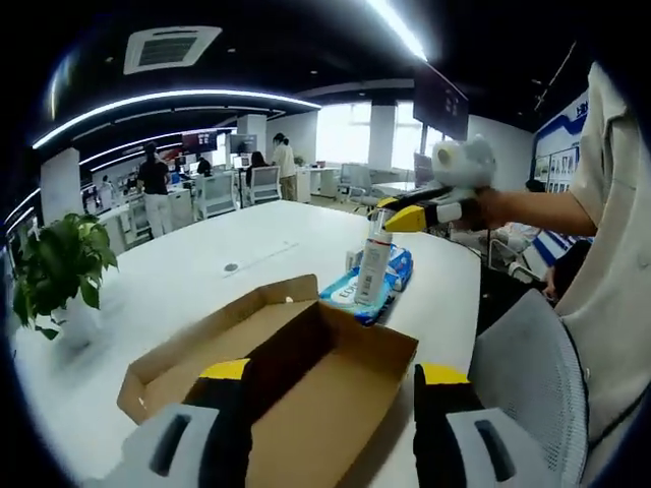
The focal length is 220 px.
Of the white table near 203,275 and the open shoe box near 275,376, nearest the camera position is the open shoe box.
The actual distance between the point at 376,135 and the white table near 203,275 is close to 4857 mm.
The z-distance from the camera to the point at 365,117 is 4078 mm.
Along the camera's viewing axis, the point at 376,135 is 4149 mm out.
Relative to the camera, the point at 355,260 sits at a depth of 516 mm.
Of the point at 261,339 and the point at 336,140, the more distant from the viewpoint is the point at 336,140.
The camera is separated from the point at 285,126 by 5073 mm.
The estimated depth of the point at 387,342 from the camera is 263 mm.
